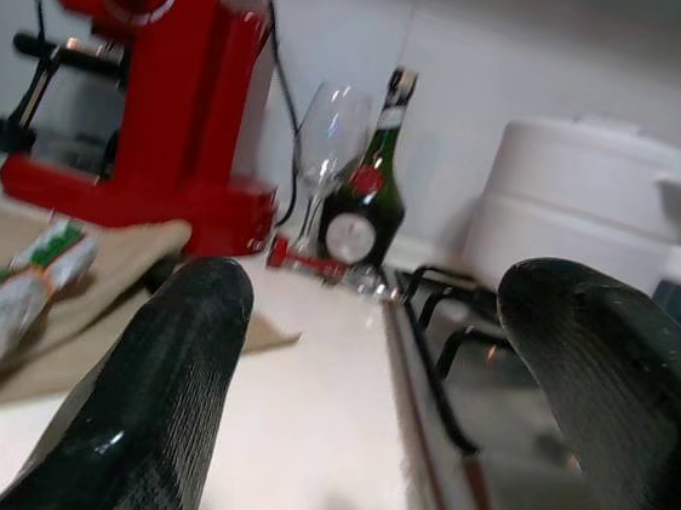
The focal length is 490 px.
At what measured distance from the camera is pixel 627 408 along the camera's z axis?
66 mm

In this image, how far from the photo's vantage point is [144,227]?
1.463 feet

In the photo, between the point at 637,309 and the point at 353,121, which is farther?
the point at 353,121

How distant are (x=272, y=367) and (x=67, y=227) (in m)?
0.15

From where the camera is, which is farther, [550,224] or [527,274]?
[550,224]

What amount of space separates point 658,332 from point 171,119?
461mm

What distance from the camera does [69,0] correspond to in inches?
17.45

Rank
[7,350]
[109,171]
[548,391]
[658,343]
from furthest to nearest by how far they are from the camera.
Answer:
[109,171] > [7,350] > [548,391] > [658,343]

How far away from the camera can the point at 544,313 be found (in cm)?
8.7

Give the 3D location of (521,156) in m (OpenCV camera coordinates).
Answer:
(0.180, -0.098, 0.483)

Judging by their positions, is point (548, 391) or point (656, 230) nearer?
point (548, 391)

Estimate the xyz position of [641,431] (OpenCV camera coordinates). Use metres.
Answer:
(0.039, 0.023, 0.064)

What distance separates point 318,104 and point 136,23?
0.20m

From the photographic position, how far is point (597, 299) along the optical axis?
2.90 inches

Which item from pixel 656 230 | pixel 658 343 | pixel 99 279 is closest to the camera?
pixel 658 343

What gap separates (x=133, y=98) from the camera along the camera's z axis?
1.489 ft

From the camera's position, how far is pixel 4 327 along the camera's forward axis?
7.79 inches

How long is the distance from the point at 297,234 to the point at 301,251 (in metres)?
0.05

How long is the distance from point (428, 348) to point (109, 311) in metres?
0.23

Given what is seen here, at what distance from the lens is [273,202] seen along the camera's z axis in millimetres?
566

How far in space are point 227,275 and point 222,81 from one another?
1.419 ft

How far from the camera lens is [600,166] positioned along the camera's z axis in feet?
1.42

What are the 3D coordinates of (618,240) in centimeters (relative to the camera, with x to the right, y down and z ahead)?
(25.0, -1.3, 43.7)
